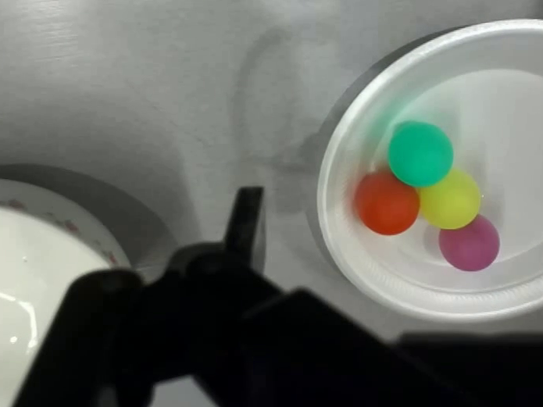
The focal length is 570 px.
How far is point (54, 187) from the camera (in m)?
0.371
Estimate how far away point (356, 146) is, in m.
0.354
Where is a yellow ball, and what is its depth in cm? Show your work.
Location: (450, 198)
Edges: (424, 217), (477, 186)
Span in the image = sqrt((477 - 424)^2 + (217 - 186)^2) = 61 px
Physical span: about 3.9 cm
Depth = focal length * physical span / span in the image = 570 * 3.9 / 61 = 36.4 cm
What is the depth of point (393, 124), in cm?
36.1
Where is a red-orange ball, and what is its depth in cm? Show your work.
Location: (387, 204)
Edges: (358, 184), (412, 222)
Span in the image = sqrt((412 - 358)^2 + (222 - 184)^2) = 66 px
Physical span: about 4.1 cm
Depth = focal length * physical span / span in the image = 570 * 4.1 / 66 = 35.4 cm
